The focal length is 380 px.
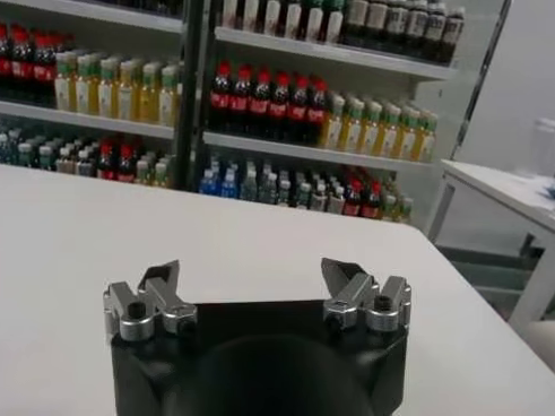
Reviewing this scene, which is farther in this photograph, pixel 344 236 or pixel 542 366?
pixel 344 236

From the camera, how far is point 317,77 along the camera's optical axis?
1607 mm

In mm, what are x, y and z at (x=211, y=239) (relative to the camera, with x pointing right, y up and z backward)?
(-86, -41, -486)

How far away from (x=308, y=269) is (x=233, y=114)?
1033mm

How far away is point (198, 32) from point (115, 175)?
0.607 meters

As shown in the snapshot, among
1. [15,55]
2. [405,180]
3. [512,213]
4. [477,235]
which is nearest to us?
[512,213]

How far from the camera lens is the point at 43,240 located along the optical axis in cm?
41.0

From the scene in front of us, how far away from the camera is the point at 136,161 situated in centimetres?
142.8

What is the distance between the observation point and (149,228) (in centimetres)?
48.1

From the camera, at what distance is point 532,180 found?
1276 mm

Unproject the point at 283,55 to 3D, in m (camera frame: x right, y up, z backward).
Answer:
(0.021, 0.640, -1.585)

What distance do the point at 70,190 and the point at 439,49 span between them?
1.354 meters

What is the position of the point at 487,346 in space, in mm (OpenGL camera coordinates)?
(214, -141, -388)

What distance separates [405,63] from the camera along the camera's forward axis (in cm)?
139.3

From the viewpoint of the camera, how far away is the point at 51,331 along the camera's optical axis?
0.967 feet

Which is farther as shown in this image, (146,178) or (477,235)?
(477,235)

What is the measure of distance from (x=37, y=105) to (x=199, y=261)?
122.1 cm

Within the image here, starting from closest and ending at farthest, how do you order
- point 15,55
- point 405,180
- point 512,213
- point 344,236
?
point 344,236, point 512,213, point 15,55, point 405,180

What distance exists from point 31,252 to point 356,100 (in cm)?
128.3

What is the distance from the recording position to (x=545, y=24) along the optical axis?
6.227 feet

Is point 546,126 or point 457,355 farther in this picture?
point 546,126

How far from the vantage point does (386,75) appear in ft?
5.555

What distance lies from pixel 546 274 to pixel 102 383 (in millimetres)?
989
